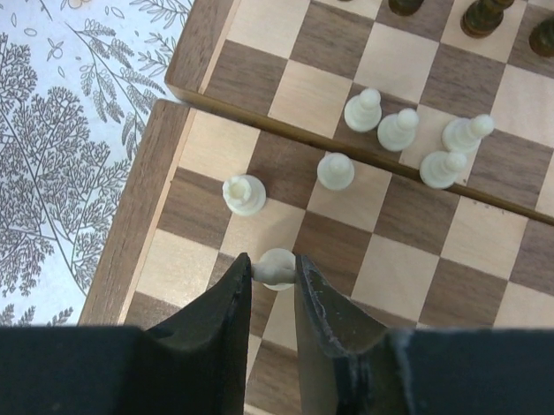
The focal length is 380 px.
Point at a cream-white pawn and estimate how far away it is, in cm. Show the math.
Pixel: (464, 132)
Edge pixels: (442, 139), (492, 131)
Apparent size = √((492 − 442)² + (139 − 131)²) = 51 px
Real size ≈ 2.1 cm
Depth = focal length × real size ÷ apparent size = 380 × 2.1 ÷ 51 = 15.6 cm
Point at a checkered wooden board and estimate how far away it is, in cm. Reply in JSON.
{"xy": [299, 53], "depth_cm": 17.2}
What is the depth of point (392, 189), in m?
0.167
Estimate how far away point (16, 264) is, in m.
0.203
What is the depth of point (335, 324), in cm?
7.9
